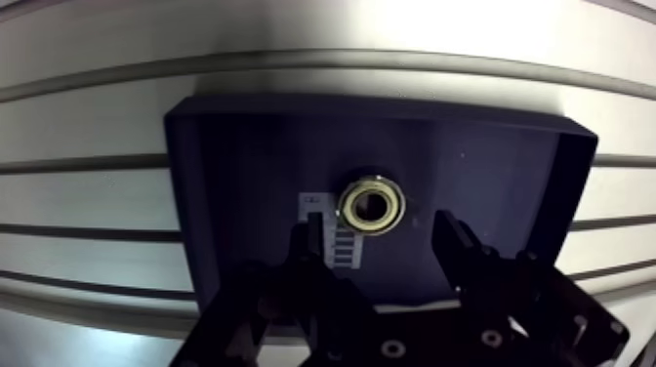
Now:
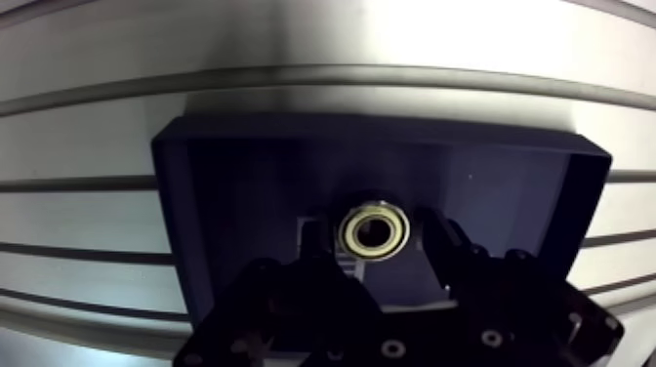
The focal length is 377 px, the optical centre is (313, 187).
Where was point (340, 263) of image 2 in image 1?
[338, 242]
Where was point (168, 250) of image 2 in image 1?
[177, 227]
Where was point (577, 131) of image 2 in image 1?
[565, 114]
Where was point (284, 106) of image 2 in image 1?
[287, 88]
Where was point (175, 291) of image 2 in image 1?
[182, 269]
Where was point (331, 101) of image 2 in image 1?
[330, 82]
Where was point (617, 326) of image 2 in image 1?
on the gripper
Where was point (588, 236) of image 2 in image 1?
[576, 219]
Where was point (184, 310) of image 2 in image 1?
[192, 290]
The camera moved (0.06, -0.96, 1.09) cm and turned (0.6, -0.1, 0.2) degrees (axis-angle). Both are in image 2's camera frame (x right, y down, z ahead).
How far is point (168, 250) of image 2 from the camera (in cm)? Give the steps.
Match in image 1: (177, 227)
Lens distortion: too large to triangulate
Depth by eye ≈ 20.0 cm
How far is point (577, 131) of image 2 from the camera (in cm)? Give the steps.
Match in image 1: (565, 114)
Lens distortion: too large to triangulate
Depth by eye ≈ 16.5 cm
